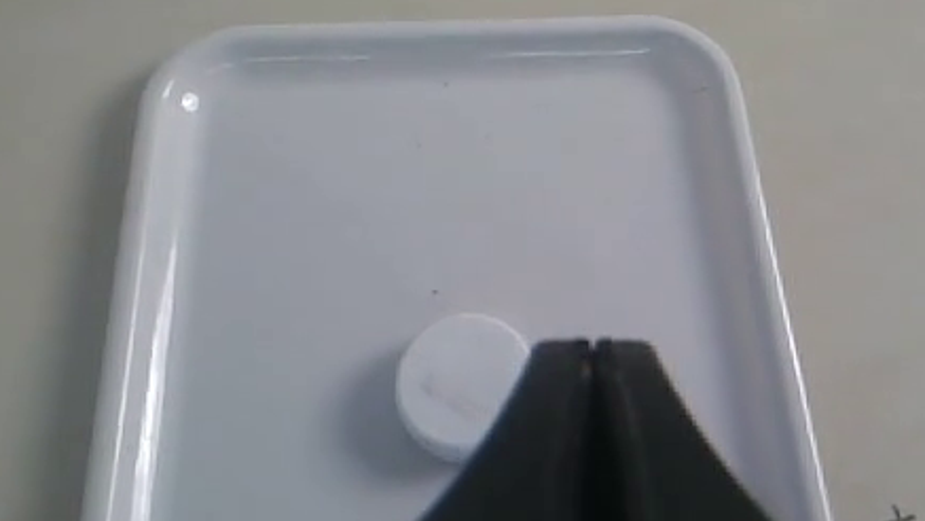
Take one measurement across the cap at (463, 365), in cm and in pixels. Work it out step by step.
Real size ≈ 4.2 cm
Opposite edges: (414, 439), (495, 318)
Apparent size = √((495 − 414)² + (439 − 318)²) = 146 px
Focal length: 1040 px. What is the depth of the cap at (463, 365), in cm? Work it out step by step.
Distance = focal length × real size ÷ apparent size = 1040 × 4.2 ÷ 146 = 29.9 cm
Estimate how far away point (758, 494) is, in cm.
30.0
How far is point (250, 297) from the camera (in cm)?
33.0
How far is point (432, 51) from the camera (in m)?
0.383
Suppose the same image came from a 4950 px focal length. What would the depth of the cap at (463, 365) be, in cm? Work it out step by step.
Distance = focal length × real size ÷ apparent size = 4950 × 4.2 ÷ 146 = 142.4 cm
